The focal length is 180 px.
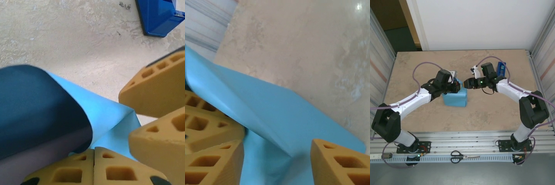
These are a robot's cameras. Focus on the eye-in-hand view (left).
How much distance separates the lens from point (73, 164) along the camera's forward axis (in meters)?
0.073

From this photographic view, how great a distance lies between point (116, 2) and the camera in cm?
35.6

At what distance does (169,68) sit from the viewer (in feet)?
0.405

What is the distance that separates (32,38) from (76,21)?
8.5cm

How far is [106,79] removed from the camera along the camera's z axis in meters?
0.298

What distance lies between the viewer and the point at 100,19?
0.324 meters

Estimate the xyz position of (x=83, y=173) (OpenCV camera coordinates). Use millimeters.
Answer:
(-3, 31, 67)

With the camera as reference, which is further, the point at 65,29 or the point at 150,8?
the point at 150,8

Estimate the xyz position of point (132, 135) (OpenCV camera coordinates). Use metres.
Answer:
(0.020, 0.022, 0.090)

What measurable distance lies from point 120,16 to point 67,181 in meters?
0.341

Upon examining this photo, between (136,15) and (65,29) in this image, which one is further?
(136,15)

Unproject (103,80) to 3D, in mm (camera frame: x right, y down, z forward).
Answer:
(18, -20, 295)

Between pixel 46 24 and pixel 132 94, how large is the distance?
0.202m

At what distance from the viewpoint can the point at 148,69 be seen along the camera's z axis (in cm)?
13.9

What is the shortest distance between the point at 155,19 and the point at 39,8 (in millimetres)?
218

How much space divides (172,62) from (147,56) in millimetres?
241

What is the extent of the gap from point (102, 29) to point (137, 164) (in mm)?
286

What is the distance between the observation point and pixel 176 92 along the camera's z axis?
0.130 meters

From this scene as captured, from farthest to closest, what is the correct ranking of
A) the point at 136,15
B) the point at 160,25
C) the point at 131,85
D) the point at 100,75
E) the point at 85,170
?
the point at 136,15 → the point at 160,25 → the point at 100,75 → the point at 131,85 → the point at 85,170

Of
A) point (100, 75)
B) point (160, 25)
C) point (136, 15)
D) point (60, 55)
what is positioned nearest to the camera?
point (60, 55)

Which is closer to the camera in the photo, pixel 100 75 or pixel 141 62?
pixel 100 75

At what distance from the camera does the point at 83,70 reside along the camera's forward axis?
28.2 cm

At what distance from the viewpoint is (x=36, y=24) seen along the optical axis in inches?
10.38
